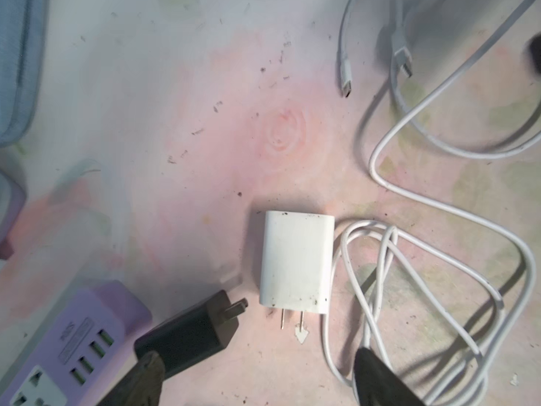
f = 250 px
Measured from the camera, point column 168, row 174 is 194 millimetres away.
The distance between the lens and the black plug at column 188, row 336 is 140 millimetres.
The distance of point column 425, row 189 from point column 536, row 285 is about 89 millimetres.
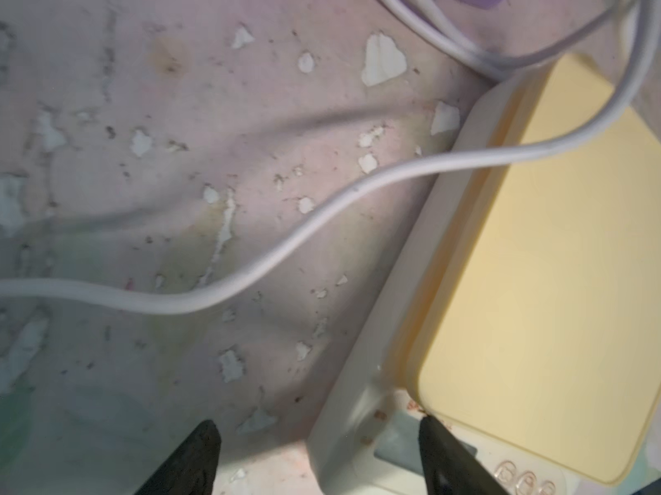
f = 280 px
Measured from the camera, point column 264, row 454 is 103 millimetres away.
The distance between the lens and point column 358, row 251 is 113 millimetres.
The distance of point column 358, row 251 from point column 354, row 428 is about 63 millimetres.
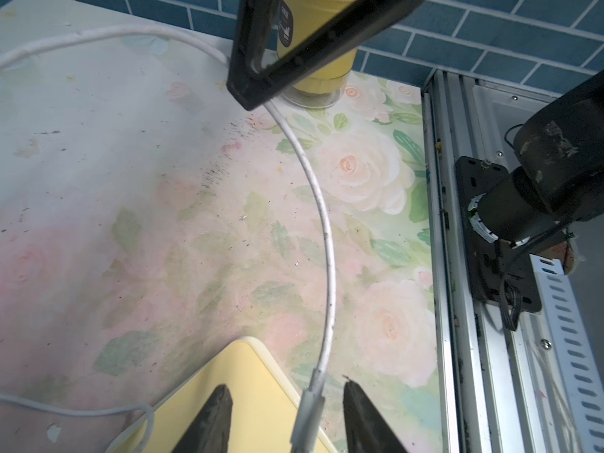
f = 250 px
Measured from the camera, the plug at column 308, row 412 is 88 millimetres away.
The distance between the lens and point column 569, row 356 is 267 millimetres.
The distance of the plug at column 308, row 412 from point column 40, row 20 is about 620 millimetres.
